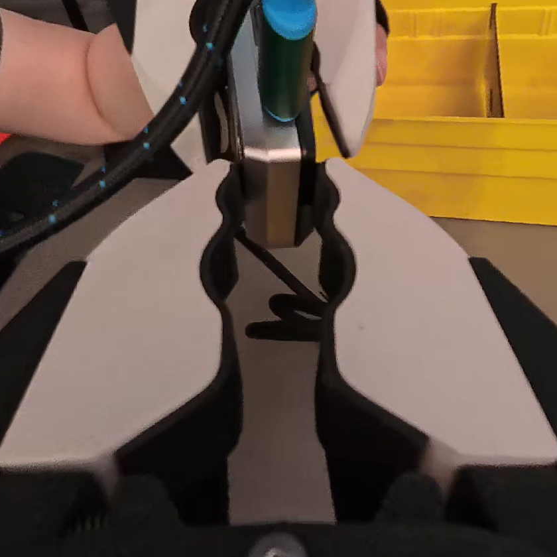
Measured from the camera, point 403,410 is 7 centimeters away.
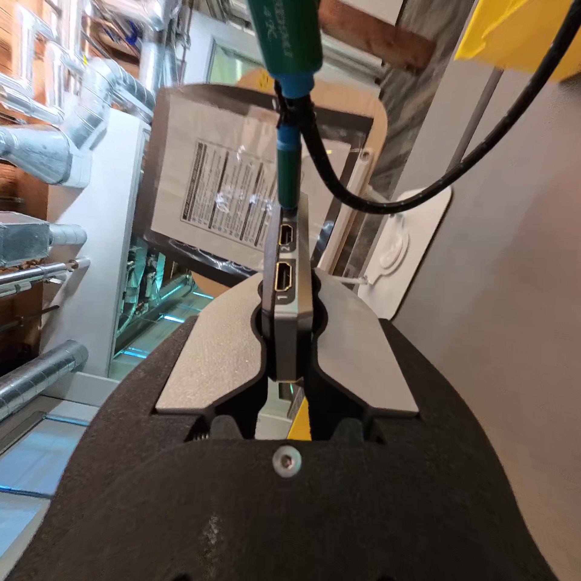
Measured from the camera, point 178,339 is 8 centimeters away.
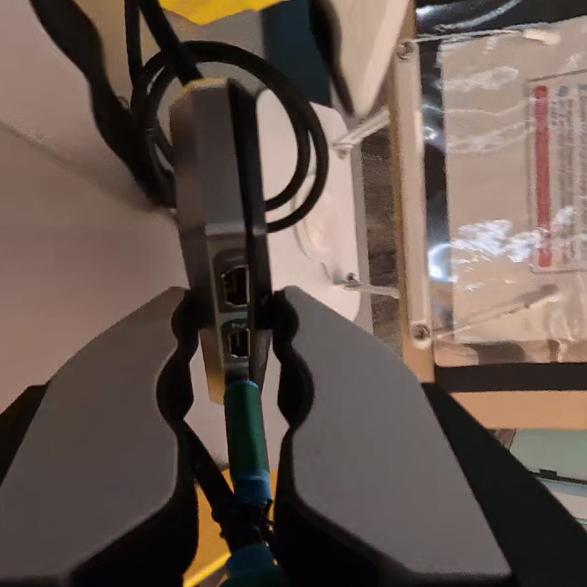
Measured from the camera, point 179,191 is 10 centimeters away.
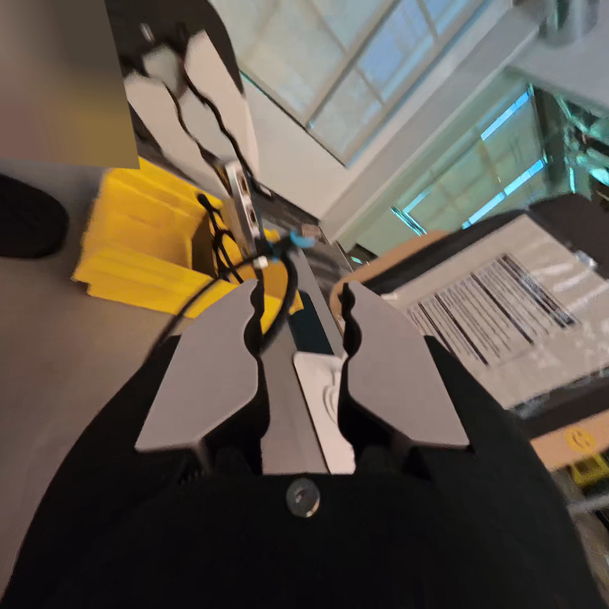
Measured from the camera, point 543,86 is 247 centimeters away.
